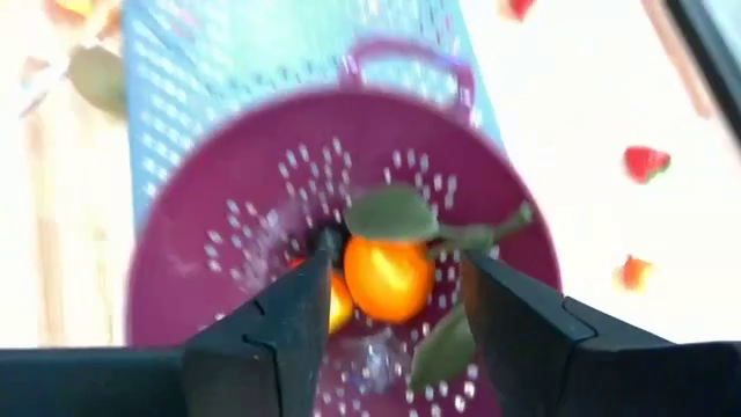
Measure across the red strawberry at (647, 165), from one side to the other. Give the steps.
Actual span ≈ 3.2 cm
Opposite edges: (647, 146), (647, 182)
Span in the image = 182 - 146 = 36 px
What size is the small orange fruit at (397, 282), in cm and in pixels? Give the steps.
Actual span ≈ 3.8 cm
Opposite edges: (345, 276), (432, 286)
Span in the image = √((432 - 345)² + (286 - 276)²) = 88 px
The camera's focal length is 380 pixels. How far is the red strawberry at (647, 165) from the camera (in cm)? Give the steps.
Distance from the camera = focal length · actual span / span in the image = 380 · 3.2 / 36 = 33.8 cm
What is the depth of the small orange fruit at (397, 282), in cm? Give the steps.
Distance from the camera = focal length · actual span / span in the image = 380 · 3.8 / 88 = 16.4 cm
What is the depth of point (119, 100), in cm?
36.1
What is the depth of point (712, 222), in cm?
32.1
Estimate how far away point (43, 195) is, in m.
0.37
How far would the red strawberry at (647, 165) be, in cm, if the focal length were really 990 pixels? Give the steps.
Distance from the camera = focal length · actual span / span in the image = 990 · 3.2 / 36 = 88.0 cm
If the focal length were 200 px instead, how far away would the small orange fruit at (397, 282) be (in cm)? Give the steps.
Distance from the camera = focal length · actual span / span in the image = 200 · 3.8 / 88 = 8.6 cm
